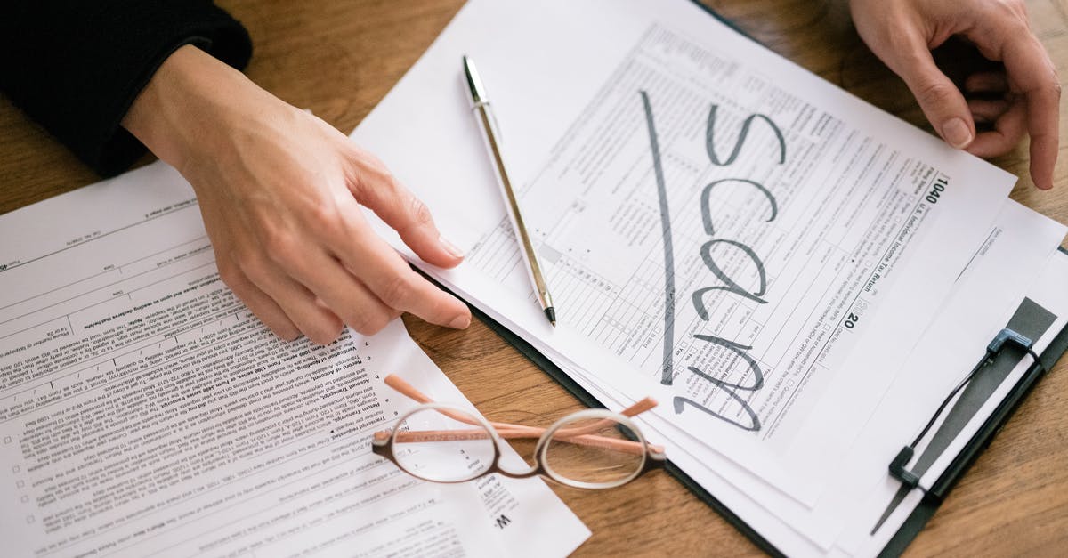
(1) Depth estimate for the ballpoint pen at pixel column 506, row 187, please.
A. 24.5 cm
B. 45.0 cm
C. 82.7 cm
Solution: B
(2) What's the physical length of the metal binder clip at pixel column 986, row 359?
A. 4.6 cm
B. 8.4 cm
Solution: B
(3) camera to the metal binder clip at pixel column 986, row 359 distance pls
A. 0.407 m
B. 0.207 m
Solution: A
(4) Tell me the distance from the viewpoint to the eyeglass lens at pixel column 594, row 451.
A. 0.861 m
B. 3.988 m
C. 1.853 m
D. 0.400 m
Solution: D
